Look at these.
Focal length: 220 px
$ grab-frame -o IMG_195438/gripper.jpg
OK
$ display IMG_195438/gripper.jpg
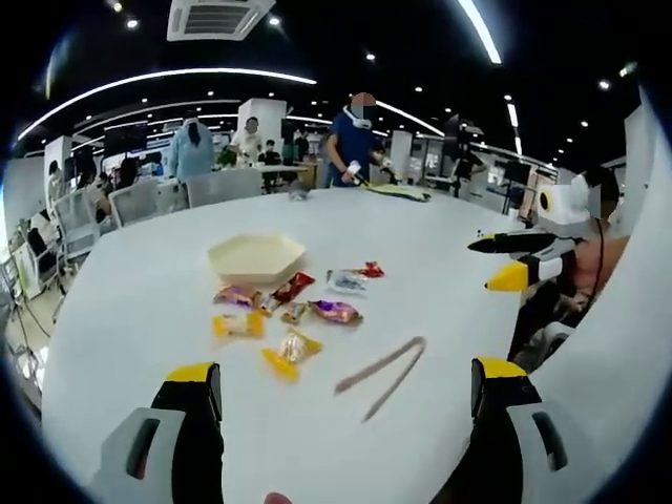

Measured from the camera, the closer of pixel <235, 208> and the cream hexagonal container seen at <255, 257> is the cream hexagonal container seen at <255, 257>.
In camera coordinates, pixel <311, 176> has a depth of 4319 millimeters.
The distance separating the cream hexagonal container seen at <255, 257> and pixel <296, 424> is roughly 361 millimeters.
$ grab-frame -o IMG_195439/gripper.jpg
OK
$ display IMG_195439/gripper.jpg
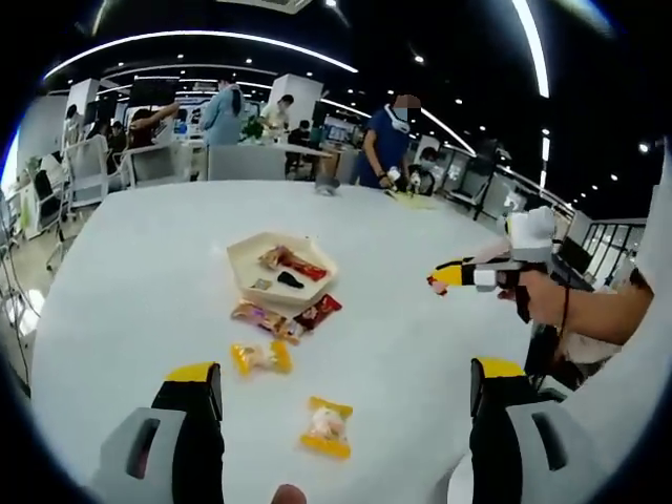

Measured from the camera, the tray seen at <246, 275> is 373 millimeters away.
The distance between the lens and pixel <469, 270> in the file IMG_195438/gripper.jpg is 503 millimeters.
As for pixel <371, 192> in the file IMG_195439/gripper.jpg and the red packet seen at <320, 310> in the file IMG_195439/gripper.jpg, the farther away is pixel <371, 192> in the file IMG_195439/gripper.jpg.
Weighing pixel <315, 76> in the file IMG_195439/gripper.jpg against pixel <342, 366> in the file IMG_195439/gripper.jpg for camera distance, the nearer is pixel <342, 366> in the file IMG_195439/gripper.jpg.
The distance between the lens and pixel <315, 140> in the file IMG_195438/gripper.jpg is 5164 millimeters.
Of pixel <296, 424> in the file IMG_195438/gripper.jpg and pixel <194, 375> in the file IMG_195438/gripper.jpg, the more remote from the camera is pixel <296, 424> in the file IMG_195438/gripper.jpg.
